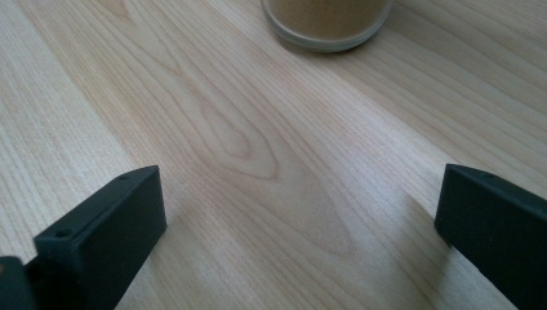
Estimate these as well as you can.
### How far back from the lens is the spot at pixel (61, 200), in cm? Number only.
8.0

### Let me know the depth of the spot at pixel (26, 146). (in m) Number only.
0.088

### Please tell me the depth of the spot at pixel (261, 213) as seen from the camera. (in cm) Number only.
8.0

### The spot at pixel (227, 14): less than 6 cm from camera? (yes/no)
no

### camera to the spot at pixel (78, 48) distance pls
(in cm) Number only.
10.8

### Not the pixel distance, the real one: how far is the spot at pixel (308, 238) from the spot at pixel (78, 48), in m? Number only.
0.112

